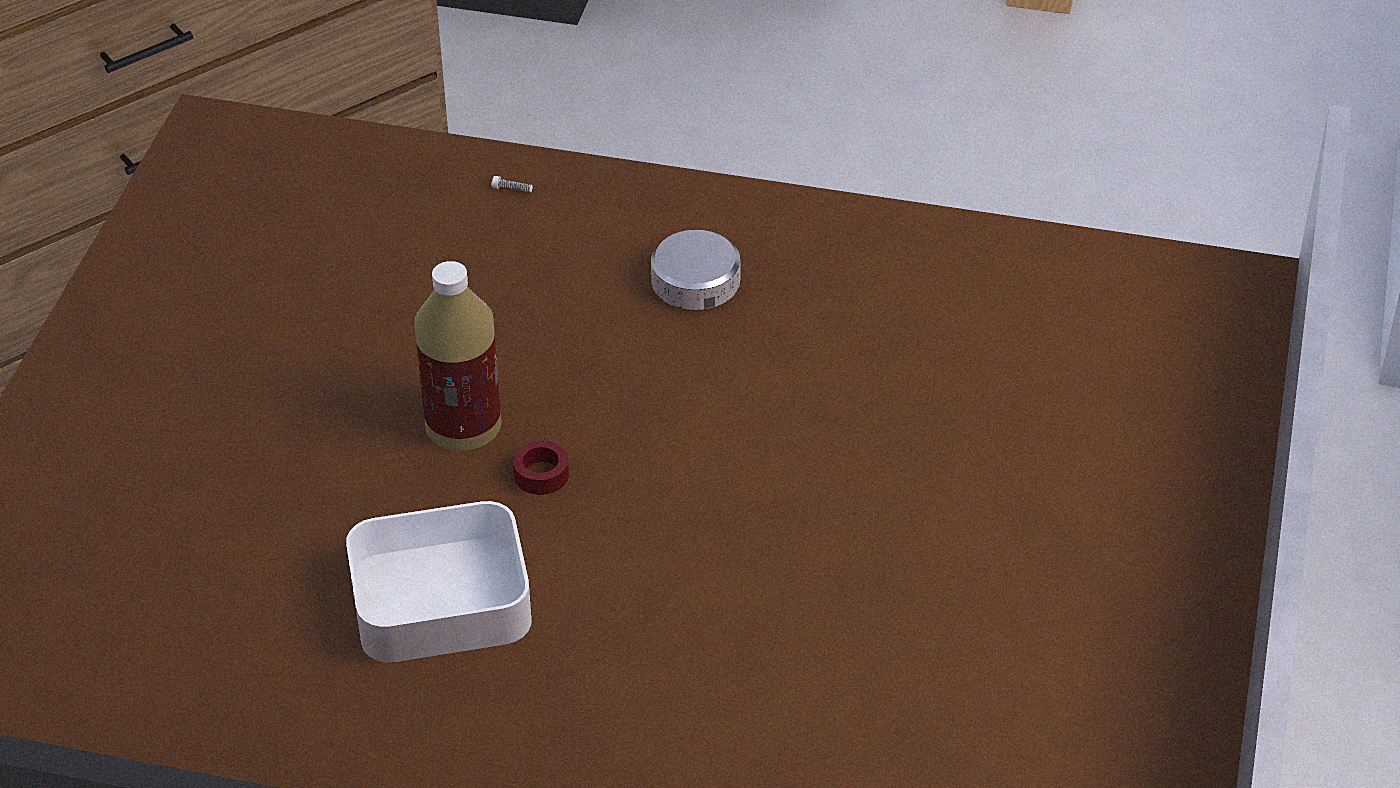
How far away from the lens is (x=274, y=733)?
87.57 inches

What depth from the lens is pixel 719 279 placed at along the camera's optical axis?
256.7 cm

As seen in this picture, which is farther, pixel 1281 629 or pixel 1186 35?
pixel 1186 35

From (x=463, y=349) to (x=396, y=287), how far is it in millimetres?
265

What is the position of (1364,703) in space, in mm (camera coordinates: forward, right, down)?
(3416, 832, 388)

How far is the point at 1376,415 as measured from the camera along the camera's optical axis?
12.408 feet

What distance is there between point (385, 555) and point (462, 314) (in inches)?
8.62

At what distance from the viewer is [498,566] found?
2350 mm

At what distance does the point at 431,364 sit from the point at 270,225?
372 millimetres

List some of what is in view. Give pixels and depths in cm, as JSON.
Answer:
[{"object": "bottle", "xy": [457, 363], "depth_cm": 237.9}]

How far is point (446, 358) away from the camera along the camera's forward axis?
7.793 ft

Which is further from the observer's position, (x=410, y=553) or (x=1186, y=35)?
(x=1186, y=35)

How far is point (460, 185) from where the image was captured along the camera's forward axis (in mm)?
2720

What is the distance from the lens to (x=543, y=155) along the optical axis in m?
2.753

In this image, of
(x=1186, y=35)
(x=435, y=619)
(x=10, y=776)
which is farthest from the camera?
(x=1186, y=35)

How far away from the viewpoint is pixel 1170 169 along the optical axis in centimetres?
416.5

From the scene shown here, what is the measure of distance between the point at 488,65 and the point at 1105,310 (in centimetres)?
196.8

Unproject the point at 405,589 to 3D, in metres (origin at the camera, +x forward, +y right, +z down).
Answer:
(2.332, -0.252, 0.167)
